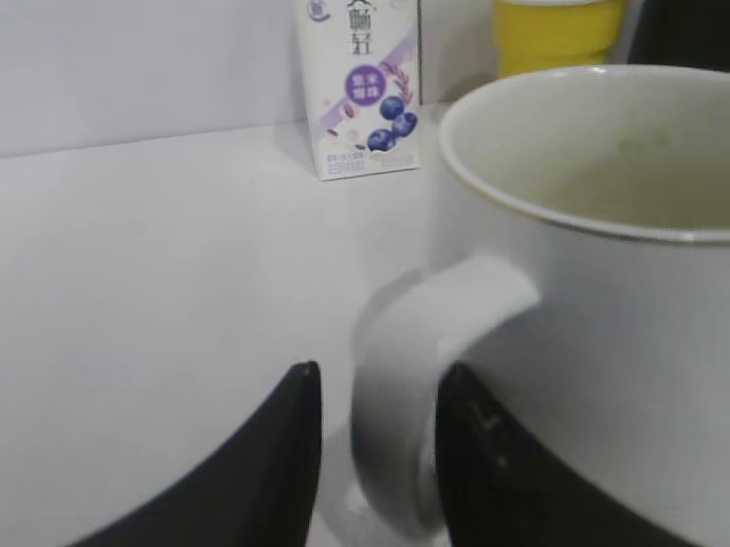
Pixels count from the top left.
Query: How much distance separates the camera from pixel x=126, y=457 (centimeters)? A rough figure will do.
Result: It's 16 centimeters away.
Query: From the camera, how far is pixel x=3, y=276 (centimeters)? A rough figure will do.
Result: Maybe 24 centimeters.
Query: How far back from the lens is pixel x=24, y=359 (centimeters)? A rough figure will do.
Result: I'd say 19 centimeters.
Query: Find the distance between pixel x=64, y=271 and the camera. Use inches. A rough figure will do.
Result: Pixel x=64, y=271 sits about 9 inches away.
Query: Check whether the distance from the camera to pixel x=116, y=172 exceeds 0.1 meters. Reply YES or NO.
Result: YES.
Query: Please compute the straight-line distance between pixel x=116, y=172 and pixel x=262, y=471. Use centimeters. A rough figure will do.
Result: Somewhere around 28 centimeters.
